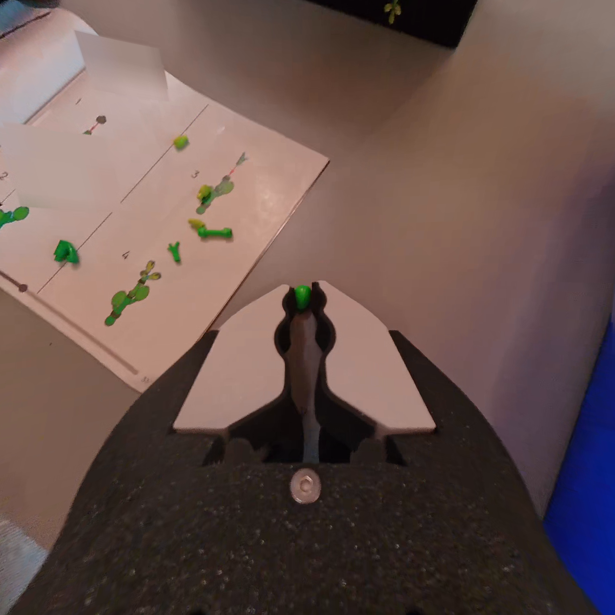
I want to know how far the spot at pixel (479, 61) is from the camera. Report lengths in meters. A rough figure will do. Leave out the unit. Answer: 0.18
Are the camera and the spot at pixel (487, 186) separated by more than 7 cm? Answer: yes
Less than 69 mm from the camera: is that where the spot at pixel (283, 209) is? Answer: no
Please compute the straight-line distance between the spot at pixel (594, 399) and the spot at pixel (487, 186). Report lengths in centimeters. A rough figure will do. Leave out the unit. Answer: 13
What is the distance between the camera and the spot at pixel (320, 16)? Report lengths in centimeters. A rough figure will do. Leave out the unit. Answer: 20
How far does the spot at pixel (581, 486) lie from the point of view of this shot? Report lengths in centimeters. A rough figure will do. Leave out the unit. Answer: 11
